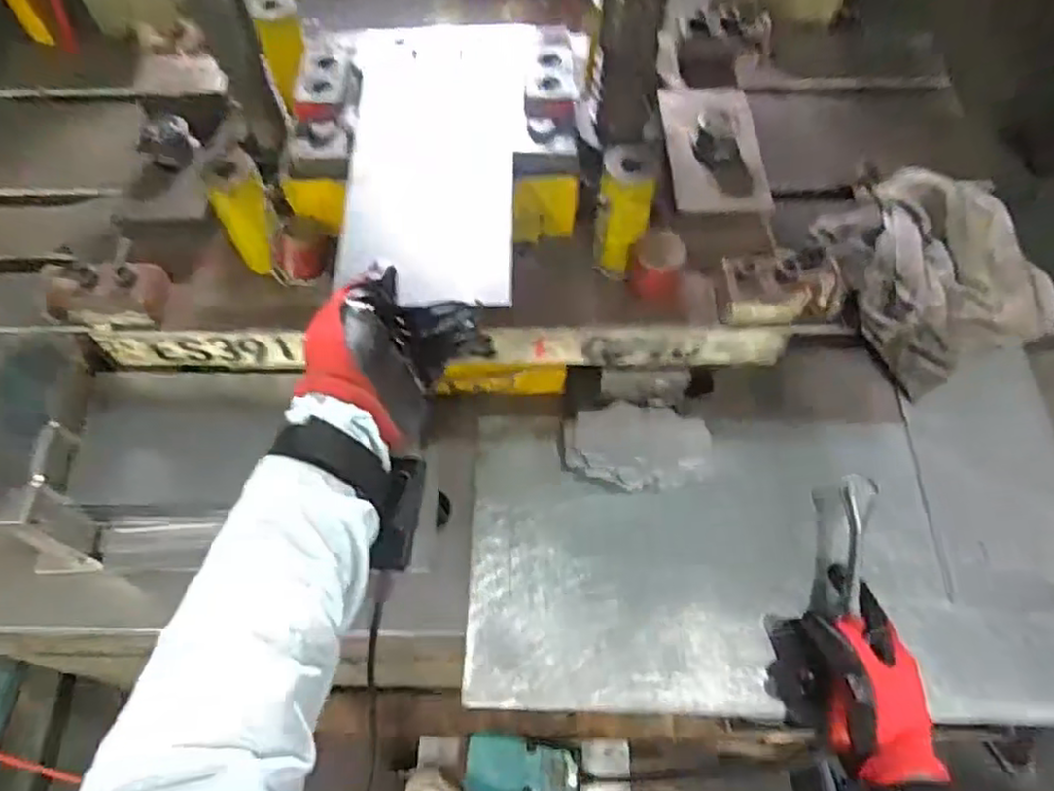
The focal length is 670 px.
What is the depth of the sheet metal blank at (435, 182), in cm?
52.2
